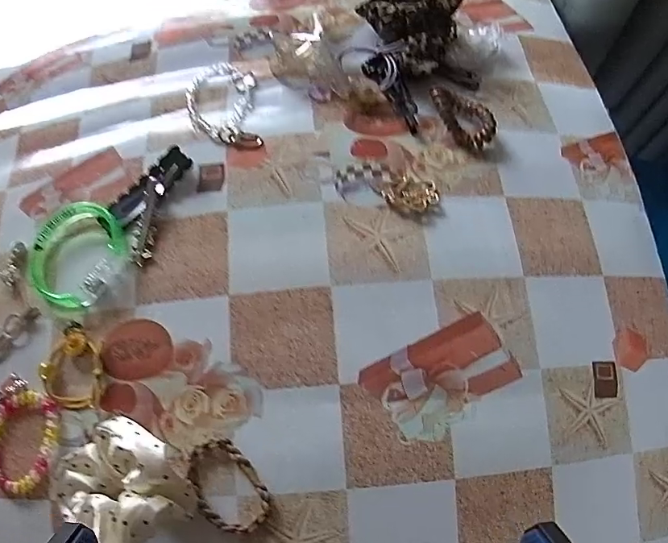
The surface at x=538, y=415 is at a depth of 29cm.
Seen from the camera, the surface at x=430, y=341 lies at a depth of 31cm.
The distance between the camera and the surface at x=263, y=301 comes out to 32cm.
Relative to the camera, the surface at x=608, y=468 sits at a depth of 27cm.
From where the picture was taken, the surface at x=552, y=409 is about 29cm away.
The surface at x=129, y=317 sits 31cm from the camera.
